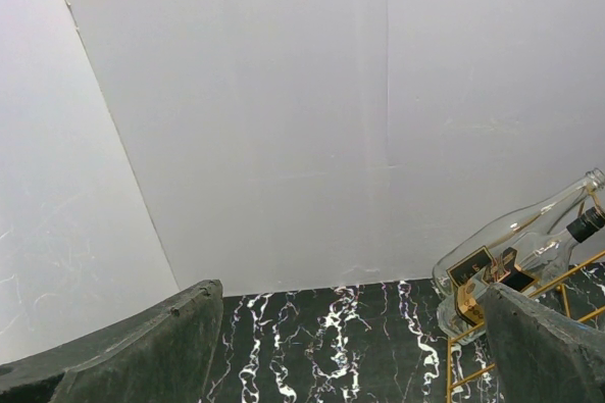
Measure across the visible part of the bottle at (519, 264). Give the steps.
Real size ~ 7.1 cm
Opposite edges: (508, 246), (535, 289)
Apparent size = sqrt((535 - 508)**2 + (289 - 246)**2) = 51 px
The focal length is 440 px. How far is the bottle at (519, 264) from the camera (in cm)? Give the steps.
Depth = focal length * real size / apparent size = 440 * 7.1 / 51 = 61.3 cm
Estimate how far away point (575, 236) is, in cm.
56.8
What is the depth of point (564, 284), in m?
0.790
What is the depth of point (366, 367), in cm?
66.7
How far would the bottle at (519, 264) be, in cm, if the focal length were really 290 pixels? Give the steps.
Depth = focal length * real size / apparent size = 290 * 7.1 / 51 = 40.4 cm
